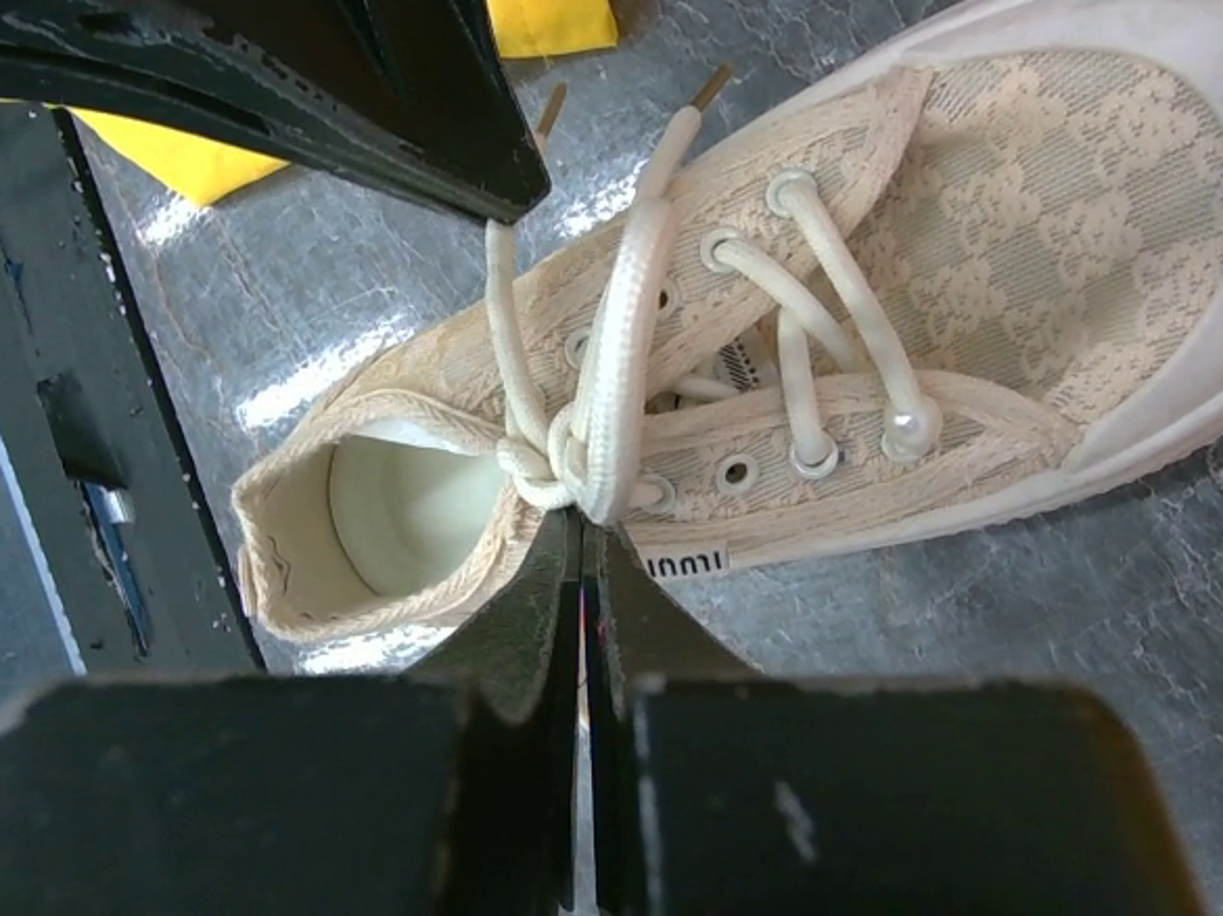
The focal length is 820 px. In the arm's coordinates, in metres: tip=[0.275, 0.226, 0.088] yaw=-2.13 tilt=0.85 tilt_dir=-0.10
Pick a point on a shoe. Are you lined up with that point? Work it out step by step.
Shoe: pixel (1040, 226)
Going straight down, the gripper lands at: (719, 459)
Error right in the picture ≈ 0.073 m
Error up in the picture ≈ 0.054 m
Picture right, in the arm's axes = (cos(yaw), sin(yaw)) = (cos(-2.13), sin(-2.13)) = (-0.531, -0.848)
Picture up, in the arm's axes = (-sin(yaw), cos(yaw)) = (0.848, -0.531)
Move = error right * picture right + error up * picture up = 0.073 * (-0.531, -0.848) + 0.054 * (0.848, -0.531) = (0.007, -0.091) m
New position = tip + move = (0.275, 0.226) + (0.007, -0.091) = (0.282, 0.135) m
Length of the move = sqrt(0.007^2 + (-0.091)^2) = 0.091 m
Lined up (within 0.02 m)? 0.091 >= 0.02, so no
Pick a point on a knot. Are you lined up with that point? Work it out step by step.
Knot: pixel (548, 465)
Going straight down, the gripper lands at: (719, 459)
Error right in the picture ≈ -0.002 m
Error up in the picture ≈ 0.013 m
Picture right, in the arm's axes = (cos(yaw), sin(yaw)) = (cos(-2.13), sin(-2.13)) = (-0.531, -0.848)
Picture up, in the arm's axes = (-sin(yaw), cos(yaw)) = (0.848, -0.531)
Move = error right * picture right + error up * picture up = -0.002 * (-0.531, -0.848) + 0.013 * (0.848, -0.531) = (0.012, -0.005) m
New position = tip + move = (0.275, 0.226) + (0.012, -0.005) = (0.287, 0.221) m
Length of the move = sqrt(0.012^2 + (-0.005)^2) = 0.013 m
Lined up (within 0.02 m)? 0.013 < 0.02, so yes
